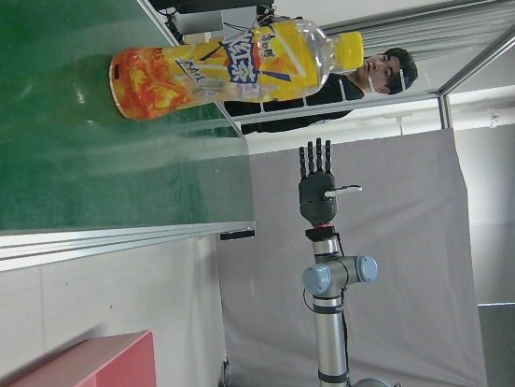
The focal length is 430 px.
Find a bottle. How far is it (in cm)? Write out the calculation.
Pixel: (284, 60)
Endpoints: (232, 38), (242, 100)
Span in pixels = √((242 − 232)² + (100 − 38)²) = 63 px
Real span ≈ 5.6 cm
Depth = focal length × real span ÷ span in pixels = 430 × 5.6 ÷ 63 = 38.2 cm
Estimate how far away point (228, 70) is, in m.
0.373
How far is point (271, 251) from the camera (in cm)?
167.6
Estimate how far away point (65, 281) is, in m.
0.647
